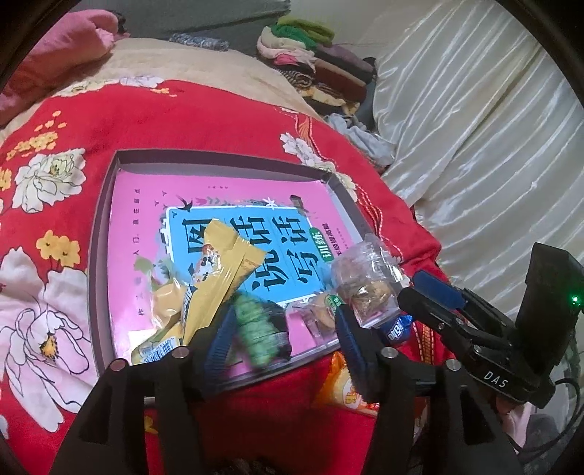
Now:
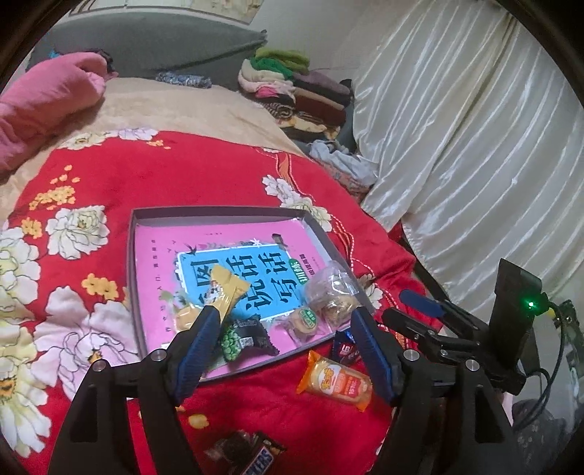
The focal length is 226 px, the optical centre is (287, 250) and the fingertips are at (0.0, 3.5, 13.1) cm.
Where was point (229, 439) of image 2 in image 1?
[224, 469]
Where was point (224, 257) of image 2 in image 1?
[228, 217]
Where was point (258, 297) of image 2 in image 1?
[269, 273]
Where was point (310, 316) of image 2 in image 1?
[337, 305]
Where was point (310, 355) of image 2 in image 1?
[335, 358]
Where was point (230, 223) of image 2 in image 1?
[239, 177]
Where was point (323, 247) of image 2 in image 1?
[349, 218]
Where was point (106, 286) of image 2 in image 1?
[65, 247]
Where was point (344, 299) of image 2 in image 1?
[378, 285]
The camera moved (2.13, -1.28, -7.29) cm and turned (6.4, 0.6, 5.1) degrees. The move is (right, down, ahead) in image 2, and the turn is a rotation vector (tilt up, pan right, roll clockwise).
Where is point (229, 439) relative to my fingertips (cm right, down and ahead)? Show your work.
Same point in image 1: (224, 469)
Lens distortion: too large to triangulate
Depth by eye ≈ 14.5 cm
Right of the camera ≈ -5.2 cm
Down from the camera ≈ 17.0 cm
From the fingertips = (right, down, depth) - fingertips = (-5.2, 17.0, 14.5) - (0.0, 3.5, 13.1) = (-5.2, 13.5, 1.4) cm
Is that point where the fingertips would close? no
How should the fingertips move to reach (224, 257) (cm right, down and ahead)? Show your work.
Same point in image 1: (228, 217)
Lens distortion: small
With the camera's turn undone = (228, 217) rotated by (-6.4, -0.6, -5.1) degrees = (224, 248)
Parallax in y = 248 - 257 = -9 px, too small to triangulate
Depth by eye ≈ 30.0 cm
Right of the camera ≈ -8.6 cm
Down from the camera ≈ 1.0 cm
From the fingertips = (right, down, depth) - fingertips = (-8.6, 1.0, 30.0) - (0.0, 3.5, 13.1) = (-8.6, -2.5, 16.9) cm
Is that point where the fingertips would close? no
